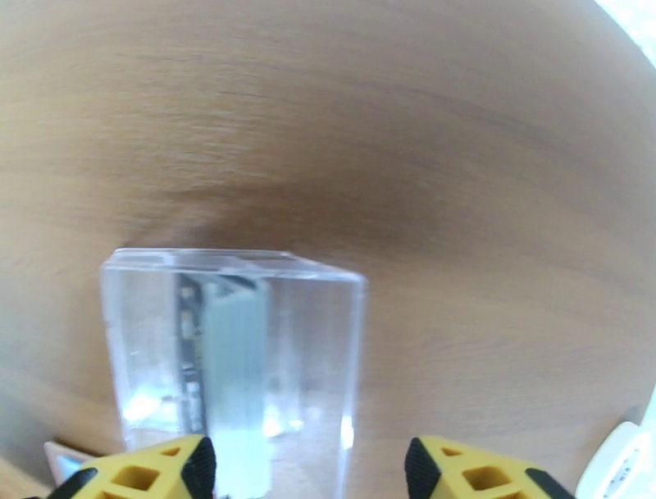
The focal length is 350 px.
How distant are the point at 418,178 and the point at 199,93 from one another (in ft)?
0.41

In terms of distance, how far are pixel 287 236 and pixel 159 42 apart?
0.14 metres

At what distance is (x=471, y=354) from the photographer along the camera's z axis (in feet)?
0.63

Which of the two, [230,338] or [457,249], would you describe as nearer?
[230,338]

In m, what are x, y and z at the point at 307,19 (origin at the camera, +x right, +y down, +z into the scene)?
(-0.008, -0.142, 0.153)

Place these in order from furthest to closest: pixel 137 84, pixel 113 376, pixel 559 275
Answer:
pixel 559 275 > pixel 113 376 > pixel 137 84

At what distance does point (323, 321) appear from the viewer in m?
0.18

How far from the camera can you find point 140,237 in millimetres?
159

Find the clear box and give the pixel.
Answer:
(312, 345)

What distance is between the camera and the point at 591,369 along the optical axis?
0.698ft

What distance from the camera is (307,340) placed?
0.581 ft

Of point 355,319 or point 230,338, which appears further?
point 355,319

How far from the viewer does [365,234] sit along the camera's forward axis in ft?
0.57

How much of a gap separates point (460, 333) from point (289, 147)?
0.456 feet

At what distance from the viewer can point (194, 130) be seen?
0.15 meters

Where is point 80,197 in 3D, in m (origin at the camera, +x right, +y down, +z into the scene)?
(-0.133, -0.042, 0.151)

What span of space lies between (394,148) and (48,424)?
29.0 centimetres

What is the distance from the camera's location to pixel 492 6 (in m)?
0.16
